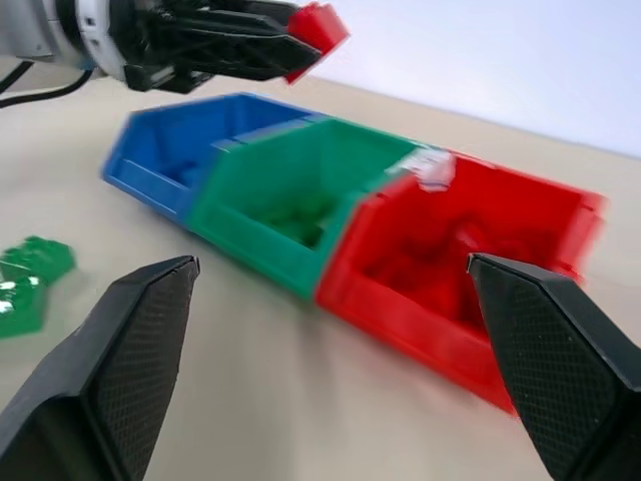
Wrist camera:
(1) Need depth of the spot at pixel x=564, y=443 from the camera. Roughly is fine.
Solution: Depth: 7 cm.
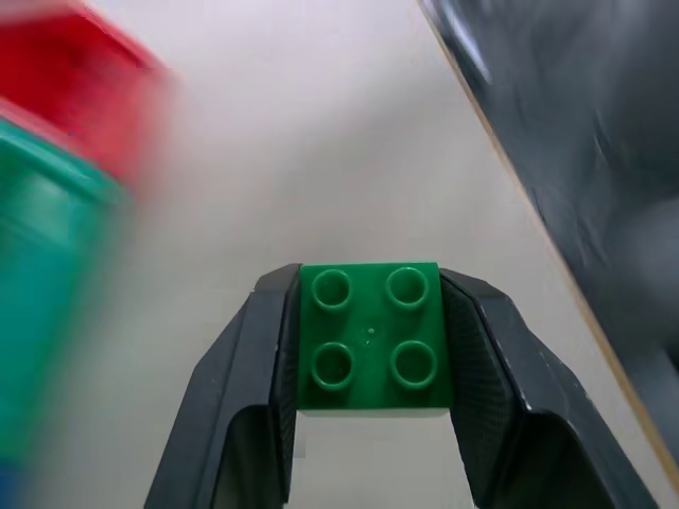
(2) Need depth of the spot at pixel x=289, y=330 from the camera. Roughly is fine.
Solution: Depth: 7 cm.
